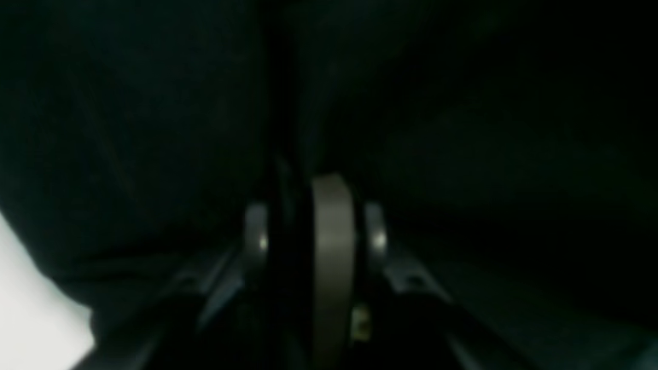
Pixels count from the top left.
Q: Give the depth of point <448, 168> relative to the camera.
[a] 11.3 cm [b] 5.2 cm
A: a
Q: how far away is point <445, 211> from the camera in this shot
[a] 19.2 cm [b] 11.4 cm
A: b
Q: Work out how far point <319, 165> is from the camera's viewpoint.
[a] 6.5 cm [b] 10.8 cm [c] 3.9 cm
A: b
